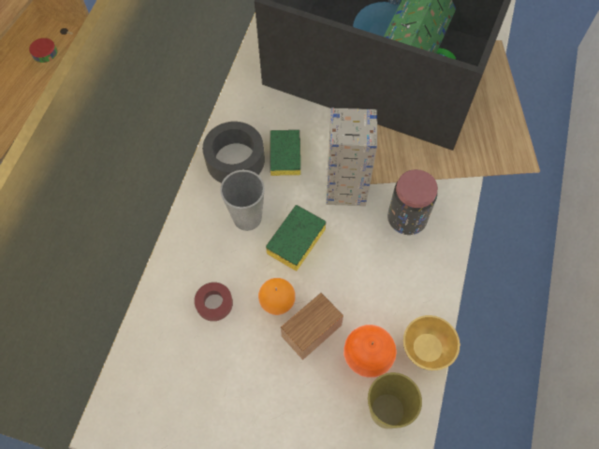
Input: How far are the box @ (351, 155) and the bowl @ (430, 342) from each other?
Output: 13.0 inches
Input: How far are point (389, 356) and the sponge @ (296, 238) from each other?
Output: 10.2 inches
Input: How far are point (414, 215) and point (243, 173) from each other?
Output: 11.5 inches
Input: How far are point (212, 287) and point (3, 94) from each other?
Output: 55.0 inches
Input: How far are point (541, 95) and point (408, 166) from each other?
Output: 43.1 inches
Input: Need depth of the sponge @ (296, 238) from the camera.
Output: 42.3 inches
Input: Depth to the bowl @ (430, 342), please.
Output: 40.1 inches
Input: So which is further, point (541, 95) or the box @ (351, 155)?
Output: point (541, 95)
